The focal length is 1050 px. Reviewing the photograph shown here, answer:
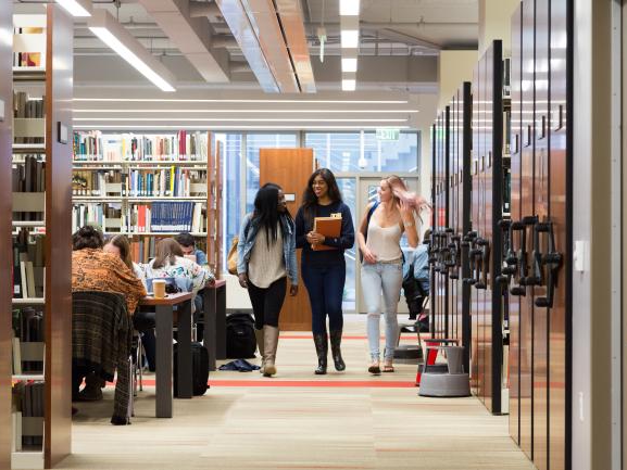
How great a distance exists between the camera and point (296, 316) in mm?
12516

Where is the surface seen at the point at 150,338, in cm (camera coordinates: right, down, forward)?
(-125, 79, 806)

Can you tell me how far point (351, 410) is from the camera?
6620 mm

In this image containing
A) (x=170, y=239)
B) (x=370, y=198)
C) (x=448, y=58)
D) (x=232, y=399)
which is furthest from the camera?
(x=370, y=198)

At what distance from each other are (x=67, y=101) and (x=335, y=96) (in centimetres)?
845

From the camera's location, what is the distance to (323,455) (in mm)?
5195

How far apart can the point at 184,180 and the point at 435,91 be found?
6.12 meters

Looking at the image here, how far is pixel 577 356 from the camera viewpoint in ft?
12.9

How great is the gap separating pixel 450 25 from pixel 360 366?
561cm

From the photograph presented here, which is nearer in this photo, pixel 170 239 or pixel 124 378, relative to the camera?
pixel 124 378

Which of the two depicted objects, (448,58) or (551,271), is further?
(448,58)

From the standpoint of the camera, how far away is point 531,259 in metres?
4.56

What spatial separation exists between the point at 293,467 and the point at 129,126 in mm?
11156

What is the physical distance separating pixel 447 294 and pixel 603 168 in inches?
206

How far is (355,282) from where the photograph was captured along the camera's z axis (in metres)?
16.7

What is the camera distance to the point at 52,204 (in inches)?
195

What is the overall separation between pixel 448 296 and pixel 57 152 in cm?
444

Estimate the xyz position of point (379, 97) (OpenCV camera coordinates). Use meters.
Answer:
(0.86, -1.79, 13.64)

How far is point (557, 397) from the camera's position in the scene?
14.1ft

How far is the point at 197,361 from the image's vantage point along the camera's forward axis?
7.16 meters

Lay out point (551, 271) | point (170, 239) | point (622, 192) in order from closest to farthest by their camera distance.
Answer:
point (622, 192), point (551, 271), point (170, 239)

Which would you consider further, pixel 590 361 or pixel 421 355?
pixel 421 355

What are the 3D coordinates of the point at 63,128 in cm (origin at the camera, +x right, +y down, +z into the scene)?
(-122, -52, 514)
